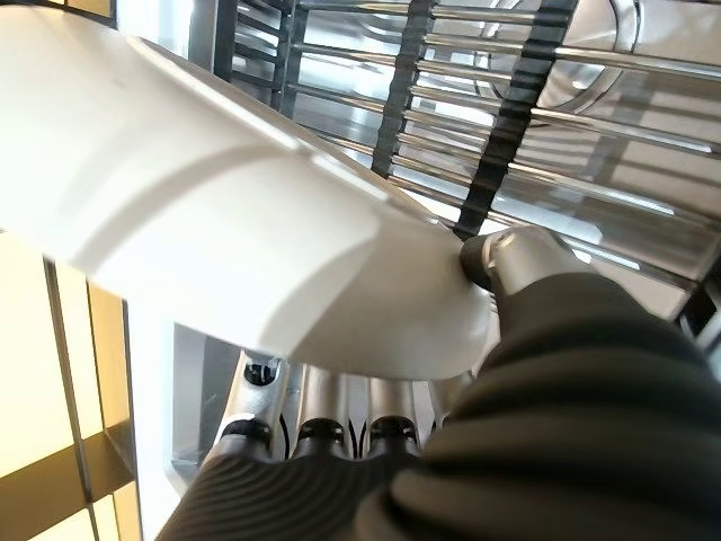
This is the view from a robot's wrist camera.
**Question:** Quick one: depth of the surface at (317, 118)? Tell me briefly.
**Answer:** Looks like 29.7 centimetres.

